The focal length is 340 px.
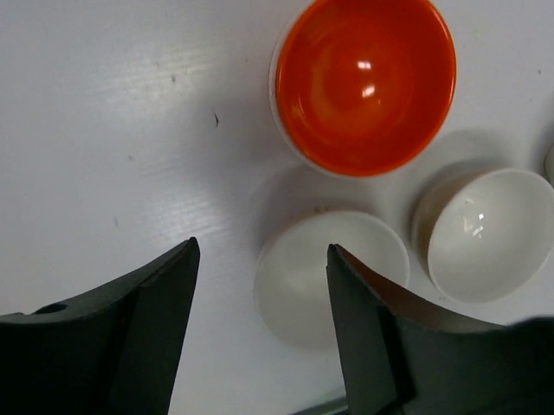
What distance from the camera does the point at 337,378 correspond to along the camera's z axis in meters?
0.351

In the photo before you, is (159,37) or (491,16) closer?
(159,37)

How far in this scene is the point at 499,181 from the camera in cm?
27.2

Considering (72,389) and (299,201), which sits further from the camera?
(299,201)

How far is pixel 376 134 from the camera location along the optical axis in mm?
233

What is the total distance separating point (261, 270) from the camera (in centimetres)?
25.2

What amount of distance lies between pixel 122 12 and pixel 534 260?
36.3cm

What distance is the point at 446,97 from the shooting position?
0.693 ft

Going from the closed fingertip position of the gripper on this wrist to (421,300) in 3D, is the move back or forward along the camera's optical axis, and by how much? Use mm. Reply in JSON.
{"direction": "back", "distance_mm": 64}

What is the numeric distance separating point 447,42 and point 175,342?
0.216 metres

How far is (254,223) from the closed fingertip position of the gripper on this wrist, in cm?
13.4

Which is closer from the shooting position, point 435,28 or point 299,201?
point 435,28

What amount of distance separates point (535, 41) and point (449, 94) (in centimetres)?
14.3

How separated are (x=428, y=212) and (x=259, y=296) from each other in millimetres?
148

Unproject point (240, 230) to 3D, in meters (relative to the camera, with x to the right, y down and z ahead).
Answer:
(-0.029, 0.017, 0.282)

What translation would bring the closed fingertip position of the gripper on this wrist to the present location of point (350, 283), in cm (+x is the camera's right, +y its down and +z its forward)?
(2.8, 0.5, -4.7)

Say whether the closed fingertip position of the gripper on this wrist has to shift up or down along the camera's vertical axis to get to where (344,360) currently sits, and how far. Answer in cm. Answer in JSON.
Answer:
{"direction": "down", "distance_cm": 3.2}

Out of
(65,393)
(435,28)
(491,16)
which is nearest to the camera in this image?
(65,393)

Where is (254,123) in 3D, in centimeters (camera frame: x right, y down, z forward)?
(-1.6, -6.6, 25.7)

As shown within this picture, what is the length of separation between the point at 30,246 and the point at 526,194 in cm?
39.1

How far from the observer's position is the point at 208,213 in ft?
0.894

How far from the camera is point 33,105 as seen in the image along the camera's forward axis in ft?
0.745

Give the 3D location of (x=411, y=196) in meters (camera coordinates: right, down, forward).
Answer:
(0.121, -0.012, 0.301)

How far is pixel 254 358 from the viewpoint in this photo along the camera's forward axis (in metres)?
0.324

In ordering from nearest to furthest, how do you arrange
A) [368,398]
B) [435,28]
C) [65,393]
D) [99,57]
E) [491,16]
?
1. [65,393]
2. [368,398]
3. [435,28]
4. [99,57]
5. [491,16]

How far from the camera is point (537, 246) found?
276 millimetres

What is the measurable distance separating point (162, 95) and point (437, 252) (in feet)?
0.917
